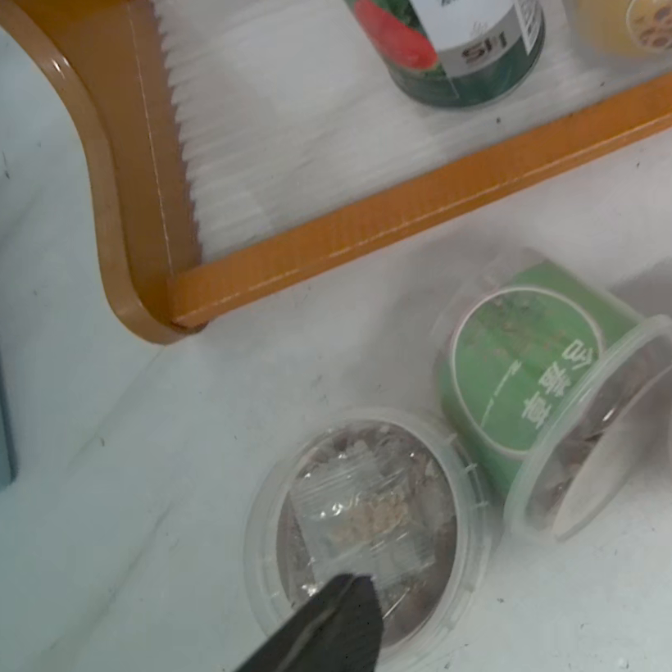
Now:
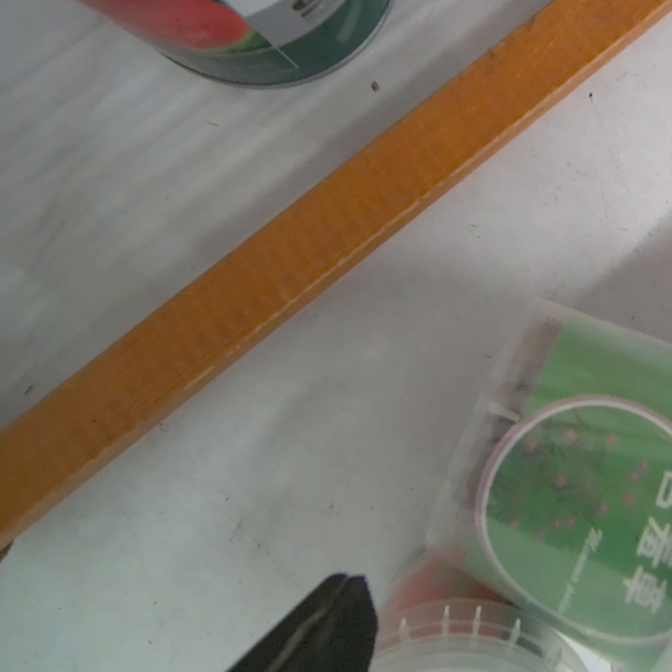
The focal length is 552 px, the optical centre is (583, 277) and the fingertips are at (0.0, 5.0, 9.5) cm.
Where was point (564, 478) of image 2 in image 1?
[511, 324]
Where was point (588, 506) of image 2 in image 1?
[519, 345]
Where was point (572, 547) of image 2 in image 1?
[500, 370]
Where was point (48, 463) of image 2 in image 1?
[244, 276]
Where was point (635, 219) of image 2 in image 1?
[648, 253]
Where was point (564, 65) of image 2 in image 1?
[613, 128]
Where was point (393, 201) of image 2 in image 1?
[483, 181]
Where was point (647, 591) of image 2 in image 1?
[537, 410]
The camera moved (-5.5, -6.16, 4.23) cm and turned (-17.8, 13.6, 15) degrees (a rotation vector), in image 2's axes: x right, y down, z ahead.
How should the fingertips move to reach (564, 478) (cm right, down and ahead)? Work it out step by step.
Same point in image 1: (511, 324)
Lens distortion: small
Corrected for the turn = (511, 324) rotated by (17.8, -13.6, -15) degrees = (361, 186)
Disparity in y = 186 - 478 = -292 px
Pixels from centre = 186 - 277 = -91 px
Depth = (focal length * move down - pixels from centre * move ahead) / disparity = (552 * (-6.16) - (-91) * 4.23) / (-292) = (-3400.32 - (-384.93)) / (-292) = -3015.39 / (-292) = 10.3 cm
Right of the camera ≈ -0.4 cm
Down from the camera ≈ 3.5 cm
Offset = (right, down, depth) - fingertips = (-0.4, 3.5, 10.3) - (0.0, 5.0, 9.5) = (-0.4, -1.5, 0.8) cm
Between the fingers? maybe
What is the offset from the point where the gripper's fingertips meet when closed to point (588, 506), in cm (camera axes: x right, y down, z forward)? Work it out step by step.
Same point in image 1: (519, 345)
Lens distortion: small
Corrected for the turn = (519, 345) rotated by (17.8, -13.6, -15) degrees = (378, 206)
Disparity in y = 206 - 506 = -300 px
Pixels from centre = 206 - 277 = -71 px
Depth = (focal length * move down - pixels from centre * move ahead) / disparity = (552 * (-6.16) - (-71) * 4.23) / (-300) = (-3400.32 - (-300.33)) / (-300) = -3099.99 / (-300) = 10.3 cm
Right of the camera ≈ 0.1 cm
Down from the camera ≈ 4.0 cm
Offset = (right, down, depth) - fingertips = (0.1, 4.0, 10.3) - (0.0, 5.0, 9.5) = (0.1, -1.0, 0.8) cm
Between the fingers? maybe
